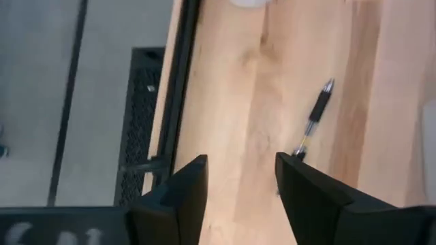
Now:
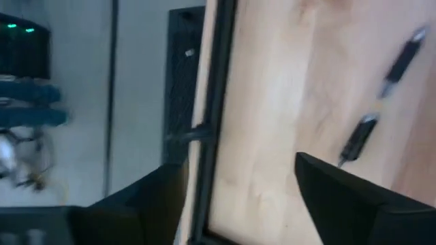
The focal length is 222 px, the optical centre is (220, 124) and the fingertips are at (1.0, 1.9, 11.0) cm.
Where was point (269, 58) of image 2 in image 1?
[218, 99]
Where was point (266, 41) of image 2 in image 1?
[216, 84]
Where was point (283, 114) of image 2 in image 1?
[230, 149]
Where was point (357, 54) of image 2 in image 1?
[288, 99]
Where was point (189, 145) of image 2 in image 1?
[144, 177]
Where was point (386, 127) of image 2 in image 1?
[312, 159]
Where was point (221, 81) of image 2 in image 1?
[176, 117]
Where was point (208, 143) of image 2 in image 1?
[162, 175]
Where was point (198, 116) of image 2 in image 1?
[154, 148]
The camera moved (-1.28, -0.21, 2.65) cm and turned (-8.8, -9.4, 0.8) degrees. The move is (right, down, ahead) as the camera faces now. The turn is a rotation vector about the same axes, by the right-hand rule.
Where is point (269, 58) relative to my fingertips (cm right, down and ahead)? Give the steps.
Same point in image 1: (218, 99)
Lens distortion: small
Without the rotation = (218, 99) rotated by (8.8, 9.4, -0.8) degrees = (255, 63)
Disparity in x = 255 − 269 = -14 px
Pixels from centre = 255 − 220 = 35 px
Depth = (focal length × move right − pixels from centre × move ahead) ÷ disparity = (222 × (-1.28) − 35 × 2.65) ÷ (-14) = (-284.16 − 92.75) ÷ (-14) = -376.91 ÷ (-14) = 26.9 cm
Right of the camera = (x − centre x) × depth ÷ focal length = (269 − 220) × 26.9 ÷ 222 = 5.9 cm
Down from the camera = (y − centre y) × depth ÷ focal length = (58 − 124) × 26.9 ÷ 222 = -8.0 cm
From the fingertips = (right, down, depth) − fingertips = (5.9, -8.0, 26.9) − (1.0, 1.9, 11.0) = (4.9, -9.9, 15.9) cm
Between the fingers? no
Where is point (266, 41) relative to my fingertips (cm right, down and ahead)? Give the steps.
Same point in image 1: (216, 84)
Lens distortion: small
Without the rotation = (216, 84) rotated by (8.8, 9.4, -0.8) degrees = (252, 47)
Disparity in x = 252 − 266 = -14 px
Pixels from centre = 252 − 220 = 32 px
Depth = (focal length × move right − pixels from centre × move ahead) ÷ disparity = (222 × (-1.28) − 32 × 2.65) ÷ (-14) = (-284.16 − 84.8) ÷ (-14) = -368.96 ÷ (-14) = 26.4 cm
Right of the camera = (x − centre x) × depth ÷ focal length = (266 − 220) × 26.4 ÷ 222 = 5.5 cm
Down from the camera = (y − centre y) × depth ÷ focal length = (41 − 124) × 26.4 ÷ 222 = -9.9 cm
From the fingertips = (right, down, depth) − fingertips = (5.5, -9.9, 26.4) − (1.0, 1.9, 11.0) = (4.5, -11.8, 15.4) cm
Between the fingers? no
